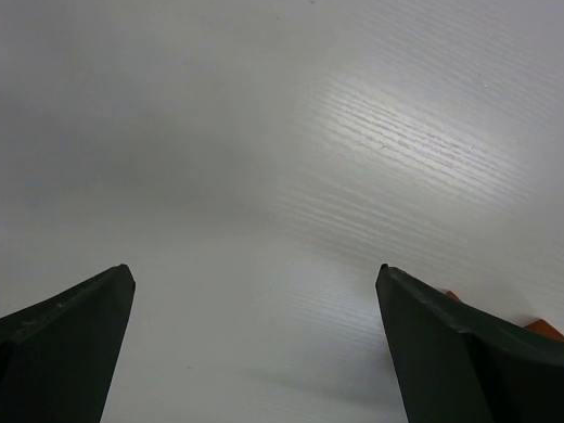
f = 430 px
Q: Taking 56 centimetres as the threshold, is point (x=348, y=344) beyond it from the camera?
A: no
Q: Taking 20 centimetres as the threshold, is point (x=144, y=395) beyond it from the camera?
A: yes
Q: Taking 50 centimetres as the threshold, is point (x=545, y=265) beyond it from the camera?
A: no
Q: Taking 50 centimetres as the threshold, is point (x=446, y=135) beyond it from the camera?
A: no
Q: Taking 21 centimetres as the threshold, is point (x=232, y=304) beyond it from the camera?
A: yes
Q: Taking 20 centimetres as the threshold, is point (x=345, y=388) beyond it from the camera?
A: yes
